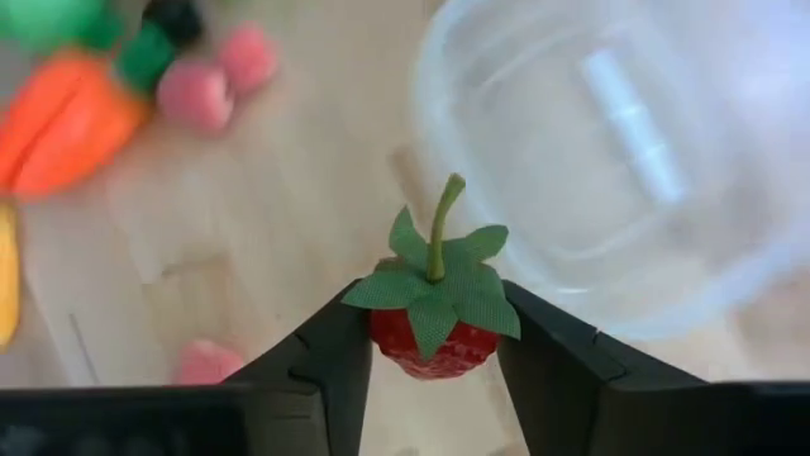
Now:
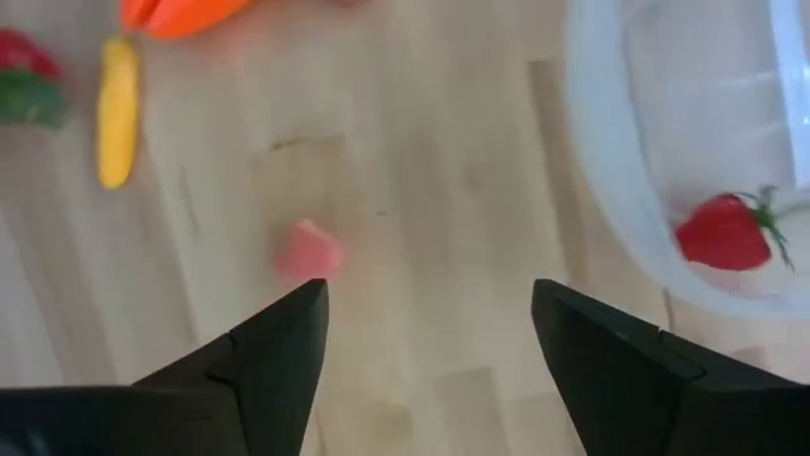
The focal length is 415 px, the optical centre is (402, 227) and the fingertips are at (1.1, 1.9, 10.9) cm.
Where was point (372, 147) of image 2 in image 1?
[258, 259]
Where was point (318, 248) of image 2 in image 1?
[216, 363]
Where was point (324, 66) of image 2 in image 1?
[202, 191]
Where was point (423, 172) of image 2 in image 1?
[310, 273]
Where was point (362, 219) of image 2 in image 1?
[257, 327]
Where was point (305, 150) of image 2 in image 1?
[195, 274]
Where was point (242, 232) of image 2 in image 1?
[140, 364]
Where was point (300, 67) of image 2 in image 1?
[180, 195]
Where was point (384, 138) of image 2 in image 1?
[267, 249]
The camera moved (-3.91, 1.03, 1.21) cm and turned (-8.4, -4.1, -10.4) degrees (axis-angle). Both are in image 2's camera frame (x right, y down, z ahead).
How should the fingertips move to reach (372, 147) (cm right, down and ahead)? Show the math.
Same point in image 1: (258, 259)
Lens distortion: small
With the camera's turn undone = (258, 259) rotated by (8.4, 4.1, 10.4) degrees = (292, 175)
Parallax in x = 292 - 372 = -80 px
Pixels from centre = 292 - 402 = -110 px
Depth = (focal length * move right - pixels from centre * move ahead) / parallax = (415 * (-3.91) - (-110) * 1.21) / (-80) = (-1622.65 - (-133.1)) / (-80) = -1489.55 / (-80) = 18.6 cm
Right of the camera = (x - centre x) * depth / focal length = (372 - 402) * 18.6 / 415 = -1.3 cm
Down from the camera = (y - centre y) * depth / focal length = (147 - 227) * 18.6 / 415 = -3.6 cm
Offset = (right, down, depth) - fingertips = (-1.3, -3.6, 18.6) - (1.1, 1.9, 10.9) = (-2.4, -5.5, 7.7) cm
If I closed now, would that point be between the fingertips? no
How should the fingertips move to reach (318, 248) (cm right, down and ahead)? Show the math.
Same point in image 1: (216, 363)
Lens distortion: small
With the camera's turn undone = (216, 363) rotated by (8.4, 4.1, 10.4) degrees = (241, 265)
Parallax in x = 241 - 318 = -77 px
Pixels from centre = 241 - 402 = -161 px
Depth = (focal length * move right - pixels from centre * move ahead) / parallax = (415 * (-3.91) - (-161) * 1.21) / (-77) = (-1622.65 - (-194.81)) / (-77) = -1427.84 / (-77) = 18.5 cm
Right of the camera = (x - centre x) * depth / focal length = (318 - 402) * 18.5 / 415 = -3.7 cm
Down from the camera = (y - centre y) * depth / focal length = (248 - 227) * 18.5 / 415 = 0.9 cm
Offset = (right, down, depth) - fingertips = (-3.7, 0.9, 18.5) - (1.1, 1.9, 10.9) = (-4.8, -1.0, 7.6) cm
If I closed now, would that point be between the fingertips? no
